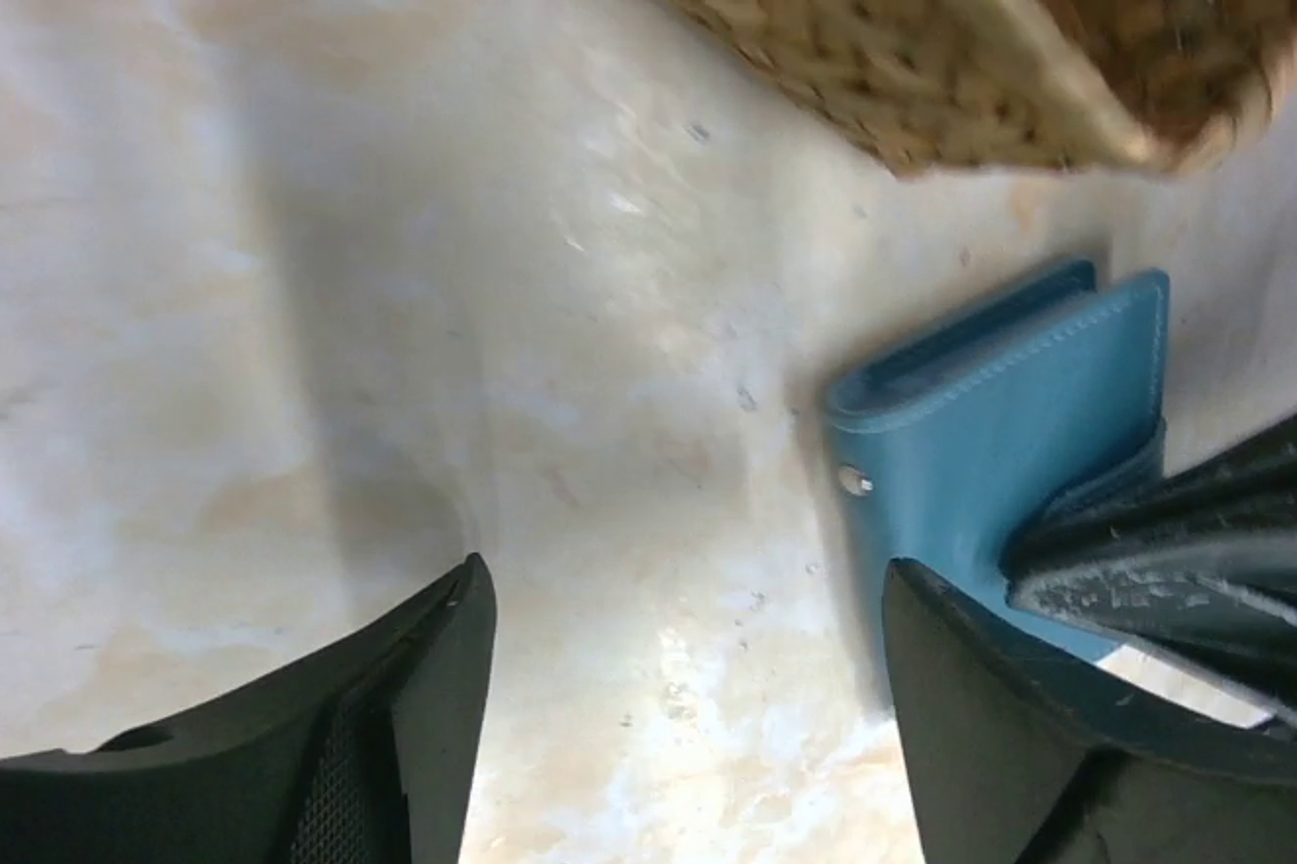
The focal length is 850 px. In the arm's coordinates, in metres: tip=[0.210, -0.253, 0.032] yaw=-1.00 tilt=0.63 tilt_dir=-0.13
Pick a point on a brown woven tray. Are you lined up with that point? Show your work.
Brown woven tray: at (980, 77)
Going straight down, the gripper lands at: (643, 531)
Gap right in the picture ≈ 0.021 m
Gap up in the picture ≈ 0.081 m
Picture right, in the arm's axes = (cos(yaw), sin(yaw)) = (cos(-1.00), sin(-1.00)) = (0.540, -0.841)
Picture up, in the arm's axes = (-sin(yaw), cos(yaw)) = (0.841, 0.540)
Move = gap right * picture right + gap up * picture up = 0.021 * (0.540, -0.841) + 0.081 * (0.841, 0.540) = (0.079, 0.026) m
Goal = tip + move = (0.210, -0.253) + (0.079, 0.026) = (0.289, -0.227) m
Distance to move = sqrt(0.079^2 + 0.026^2) = 0.083 m
Lined up (within 0.02 m)? 0.083 >= 0.02, so no
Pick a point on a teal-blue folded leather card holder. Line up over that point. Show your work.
Teal-blue folded leather card holder: at (1000, 432)
Going straight down, the gripper lands at: (643, 531)
Gap right in the picture ≈ 0.070 m
Gap up in the picture ≈ 0.017 m
Picture right, in the arm's axes = (cos(yaw), sin(yaw)) = (cos(-1.00), sin(-1.00)) = (0.540, -0.841)
Picture up, in the arm's axes = (-sin(yaw), cos(yaw)) = (0.841, 0.540)
Move = gap right * picture right + gap up * picture up = 0.070 * (0.540, -0.841) + 0.017 * (0.841, 0.540) = (0.052, -0.050) m
Goal = tip + move = (0.210, -0.253) + (0.052, -0.050) = (0.262, -0.303) m
Distance to move = sqrt(0.052^2 + (-0.050)^2) = 0.072 m
Lined up to begin with (within 0.02 m)? 0.072 >= 0.02, so no
